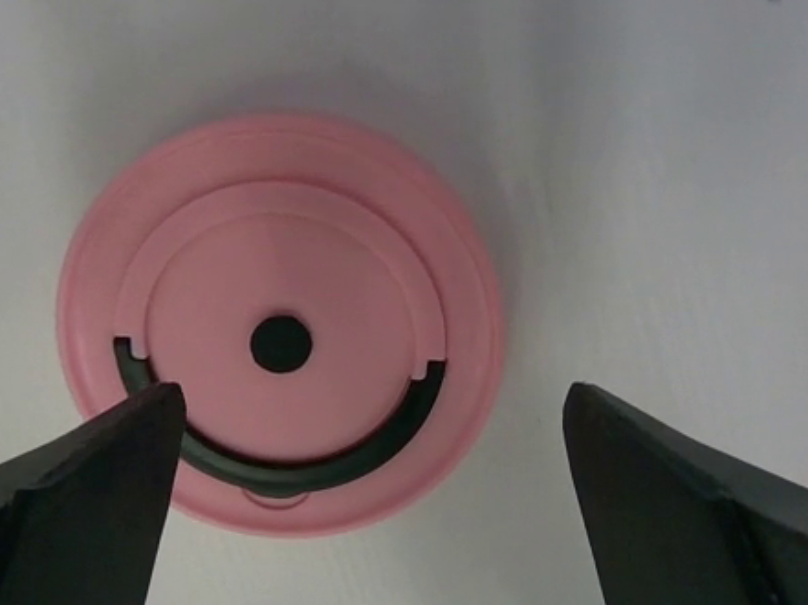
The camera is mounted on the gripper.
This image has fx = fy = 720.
Sideways move to line up with the pink lid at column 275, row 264, please.
Answer:
I'd say 25 mm to the left.
What direction, left or right, puts the gripper in line with the curved black handle at column 268, row 479?
Answer:
The curved black handle at column 268, row 479? left.
How far is the pink lid beyond where the jaws currently end, along the gripper axis?
Answer:
Around 48 mm forward.
How far does the arm still need to advance before the fingertips are even with the curved black handle at column 268, row 479?
Answer:
The curved black handle at column 268, row 479: 13 mm.
